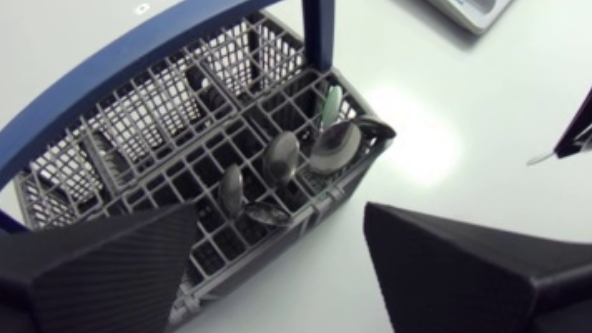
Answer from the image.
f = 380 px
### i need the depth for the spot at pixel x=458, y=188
343 millimetres

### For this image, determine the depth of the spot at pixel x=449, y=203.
338 millimetres

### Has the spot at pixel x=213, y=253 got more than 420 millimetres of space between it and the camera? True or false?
False

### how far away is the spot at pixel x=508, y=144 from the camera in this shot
362 millimetres

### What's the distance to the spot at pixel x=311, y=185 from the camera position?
215 millimetres

